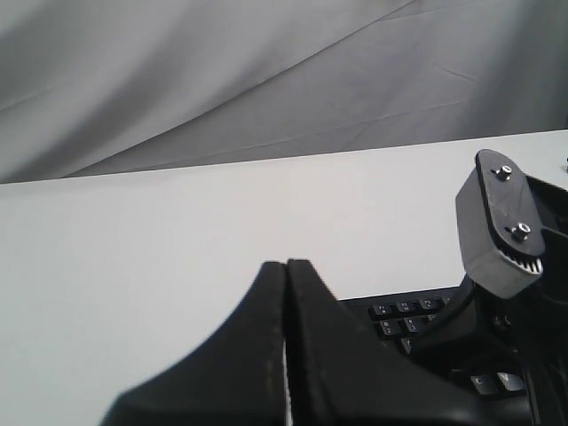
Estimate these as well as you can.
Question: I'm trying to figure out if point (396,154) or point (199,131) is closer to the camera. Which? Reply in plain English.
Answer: It looks like point (396,154) is nearer.

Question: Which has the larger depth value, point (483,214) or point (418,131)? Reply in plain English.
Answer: Point (418,131) is deeper.

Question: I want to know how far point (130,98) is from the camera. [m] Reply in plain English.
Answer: Around 0.943m.

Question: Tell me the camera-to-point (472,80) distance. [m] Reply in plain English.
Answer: Roughly 1.022m.

